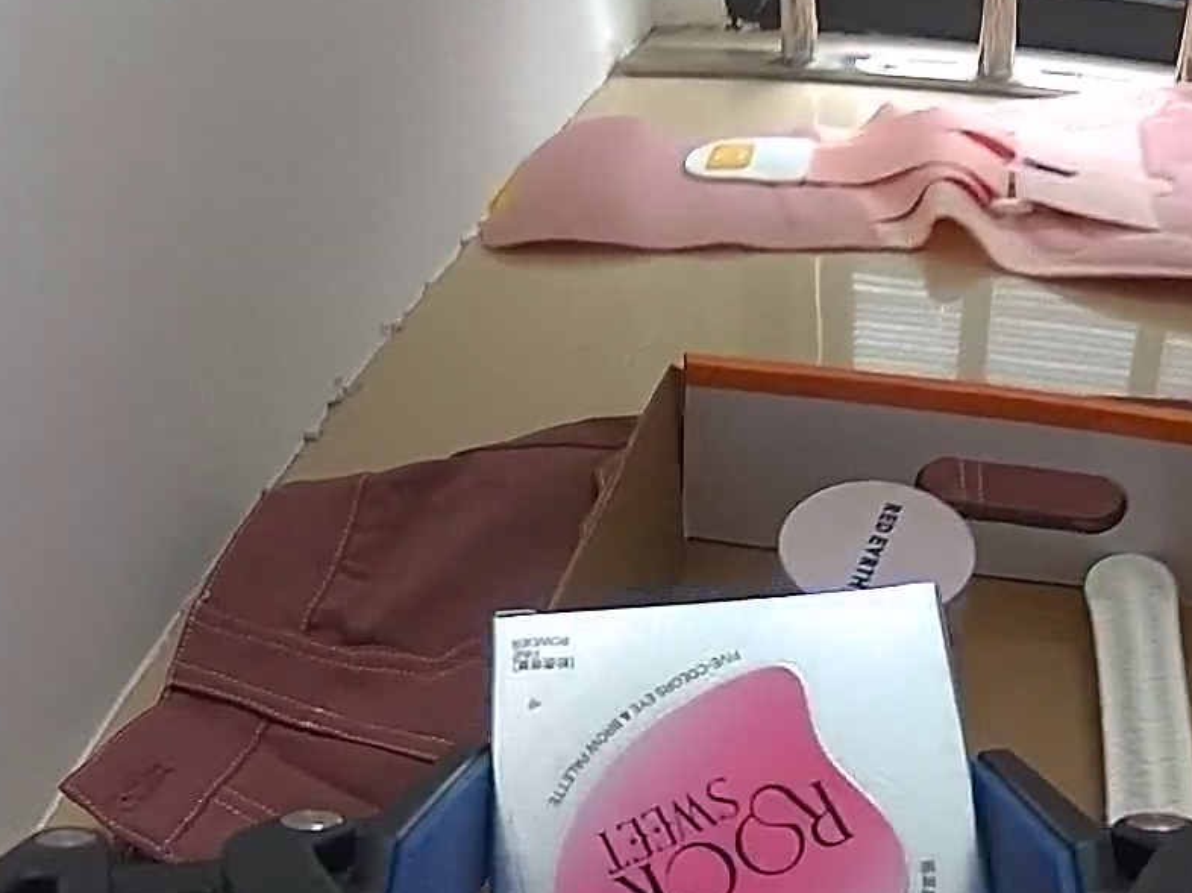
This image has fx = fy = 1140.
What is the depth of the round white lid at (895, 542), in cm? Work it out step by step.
Physical size ≈ 5.6 cm
Endpoints: (778, 529), (975, 551)
Size in pixels = √((975 − 778)² + (551 − 529)²) = 198 px
Depth = focal length × physical size ÷ size in pixels = 1140 × 5.6 ÷ 198 = 32.2 cm
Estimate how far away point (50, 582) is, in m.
0.31
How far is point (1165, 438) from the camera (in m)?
0.33
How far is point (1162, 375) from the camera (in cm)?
46.8
